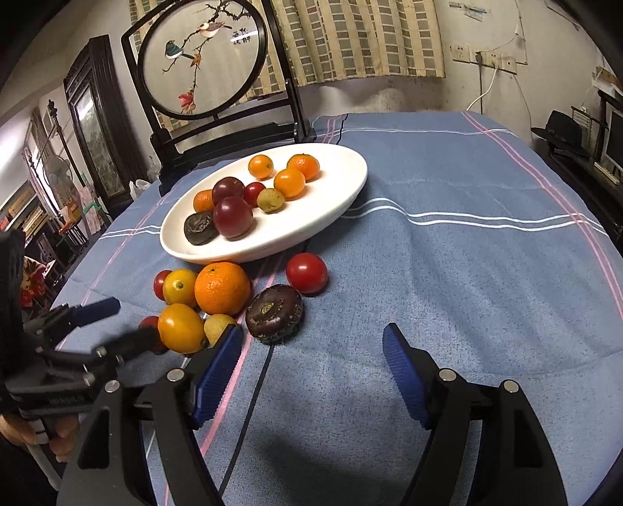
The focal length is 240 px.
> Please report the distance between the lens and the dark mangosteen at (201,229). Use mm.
236 mm
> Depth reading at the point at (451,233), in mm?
189 mm
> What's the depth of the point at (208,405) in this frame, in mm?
68 mm
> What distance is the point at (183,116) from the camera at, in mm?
387 mm
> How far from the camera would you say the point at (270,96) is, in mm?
853 mm
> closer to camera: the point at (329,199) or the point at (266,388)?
the point at (266,388)
